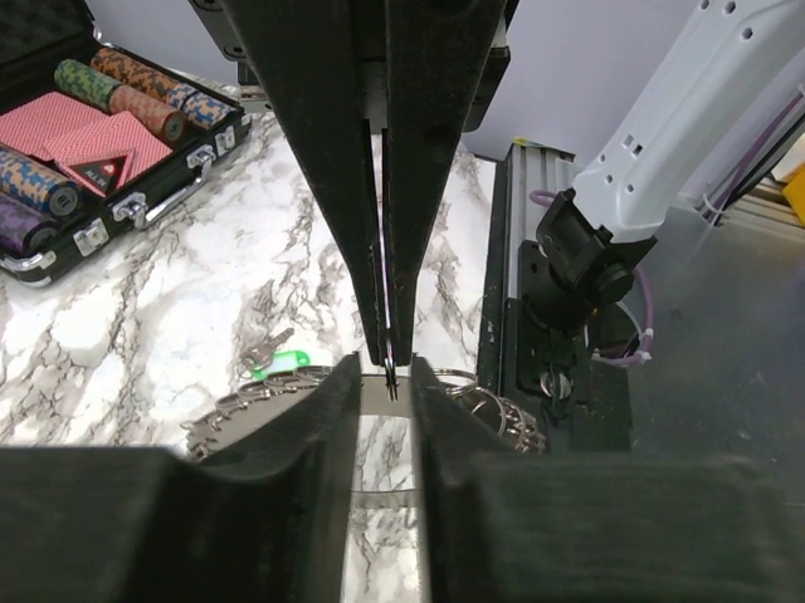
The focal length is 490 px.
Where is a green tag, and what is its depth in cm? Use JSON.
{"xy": [286, 358], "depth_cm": 42.3}
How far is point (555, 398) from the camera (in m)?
0.450
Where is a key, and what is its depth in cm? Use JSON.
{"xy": [258, 357], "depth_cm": 41.7}
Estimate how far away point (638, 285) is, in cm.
57.6
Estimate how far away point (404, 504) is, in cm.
37.1
